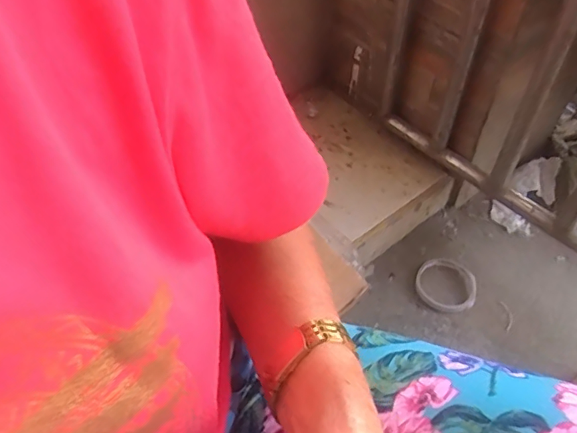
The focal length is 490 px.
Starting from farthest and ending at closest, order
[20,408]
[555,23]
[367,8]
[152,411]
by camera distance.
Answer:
[367,8] > [555,23] > [152,411] > [20,408]

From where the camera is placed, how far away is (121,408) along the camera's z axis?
18.0 centimetres

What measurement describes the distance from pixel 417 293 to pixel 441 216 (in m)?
0.151

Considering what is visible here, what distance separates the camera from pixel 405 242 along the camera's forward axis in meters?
0.731

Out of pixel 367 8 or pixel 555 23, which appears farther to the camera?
pixel 367 8

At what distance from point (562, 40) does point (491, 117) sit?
192mm

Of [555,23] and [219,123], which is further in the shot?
[555,23]

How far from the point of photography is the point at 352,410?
0.617 ft

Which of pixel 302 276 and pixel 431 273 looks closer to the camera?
pixel 302 276

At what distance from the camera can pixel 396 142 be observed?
788 millimetres

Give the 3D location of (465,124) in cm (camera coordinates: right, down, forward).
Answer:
(24.1, -12.5, 66.4)

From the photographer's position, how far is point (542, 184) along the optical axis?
792 mm

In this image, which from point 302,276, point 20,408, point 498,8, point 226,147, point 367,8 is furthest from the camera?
point 367,8

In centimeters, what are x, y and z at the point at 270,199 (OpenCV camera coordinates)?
(-0.9, -0.8, 23.6)

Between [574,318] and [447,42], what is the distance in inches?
15.46

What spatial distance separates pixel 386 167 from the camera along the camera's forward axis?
2.480 feet

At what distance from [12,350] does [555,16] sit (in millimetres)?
573

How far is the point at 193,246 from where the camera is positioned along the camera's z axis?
212mm

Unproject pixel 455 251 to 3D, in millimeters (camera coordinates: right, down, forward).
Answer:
(248, 52, 724)

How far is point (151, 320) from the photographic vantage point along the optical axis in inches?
7.04

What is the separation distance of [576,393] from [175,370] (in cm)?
20.5

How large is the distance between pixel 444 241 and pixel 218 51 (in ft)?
2.020

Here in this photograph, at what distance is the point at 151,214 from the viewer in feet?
0.623
